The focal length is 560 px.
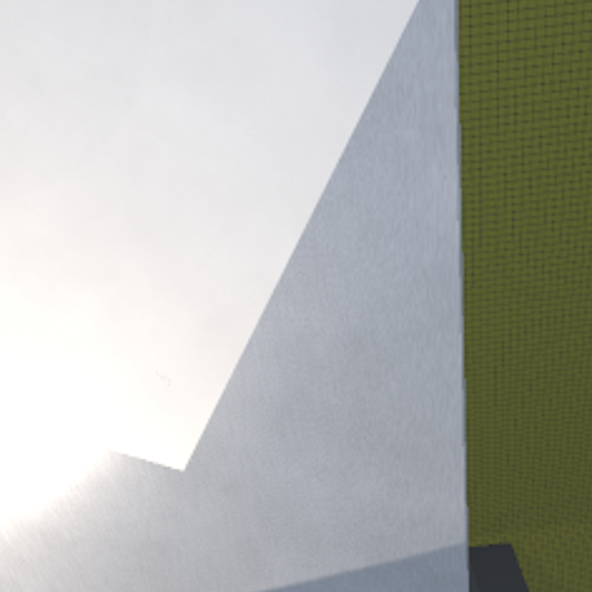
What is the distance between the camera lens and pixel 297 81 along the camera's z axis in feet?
0.719

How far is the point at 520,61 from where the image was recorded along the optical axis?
908 mm

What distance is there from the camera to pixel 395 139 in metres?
0.231

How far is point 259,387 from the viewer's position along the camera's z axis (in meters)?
0.302

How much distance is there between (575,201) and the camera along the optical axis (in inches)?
41.12

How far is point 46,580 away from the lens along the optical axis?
0.380 meters

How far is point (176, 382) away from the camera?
30.0 cm

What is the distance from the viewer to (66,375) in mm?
298
